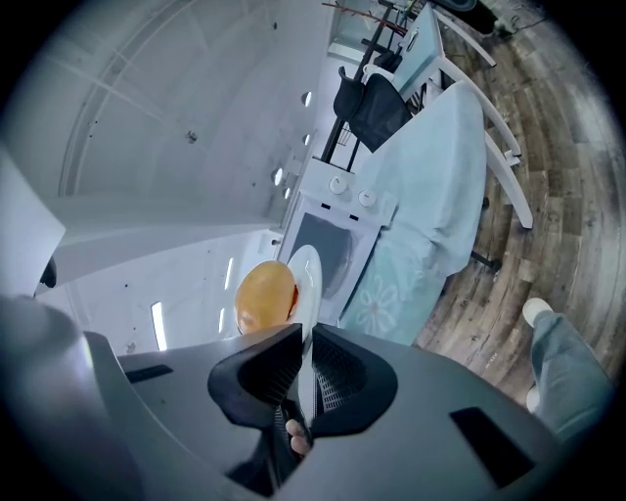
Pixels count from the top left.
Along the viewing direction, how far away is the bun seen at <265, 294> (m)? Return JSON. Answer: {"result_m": 0.144}
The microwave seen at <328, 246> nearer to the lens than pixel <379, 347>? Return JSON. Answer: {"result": false}
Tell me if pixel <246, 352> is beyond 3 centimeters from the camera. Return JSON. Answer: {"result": true}
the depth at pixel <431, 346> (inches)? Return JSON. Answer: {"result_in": 26.8}
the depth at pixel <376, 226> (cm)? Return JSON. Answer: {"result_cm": 38.1}
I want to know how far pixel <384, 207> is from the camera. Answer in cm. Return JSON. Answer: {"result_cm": 34.0}
